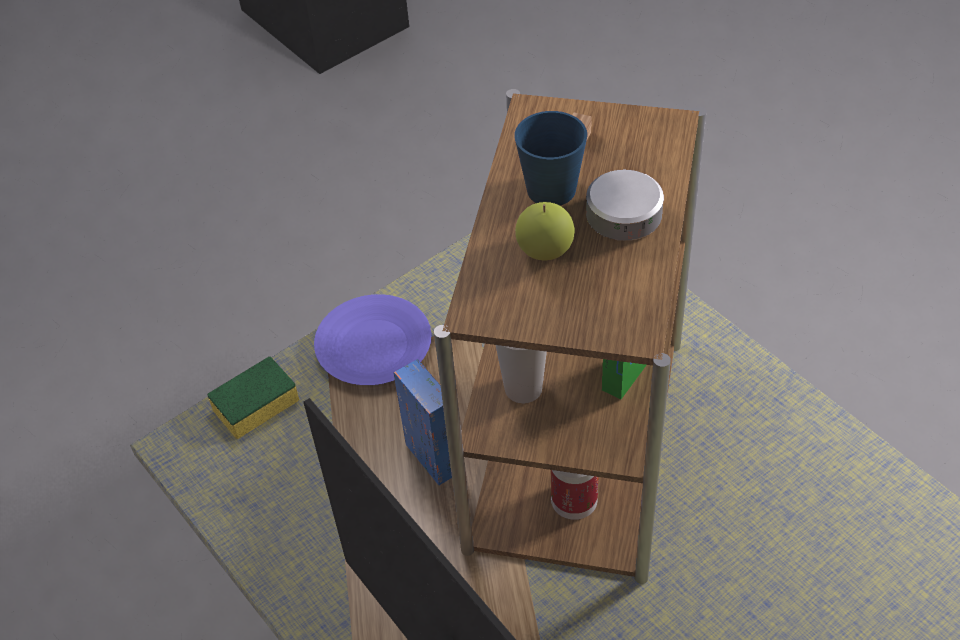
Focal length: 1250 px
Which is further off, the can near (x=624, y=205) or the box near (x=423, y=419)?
The box is further away.
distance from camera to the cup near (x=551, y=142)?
Around 1.42 m.
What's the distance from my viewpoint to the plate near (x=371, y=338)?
Depth: 1.89 m.
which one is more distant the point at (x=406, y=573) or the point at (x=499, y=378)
The point at (x=499, y=378).
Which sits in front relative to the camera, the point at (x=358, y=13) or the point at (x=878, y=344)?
The point at (x=878, y=344).
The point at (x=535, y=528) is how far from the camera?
Estimated at 1.65 m.
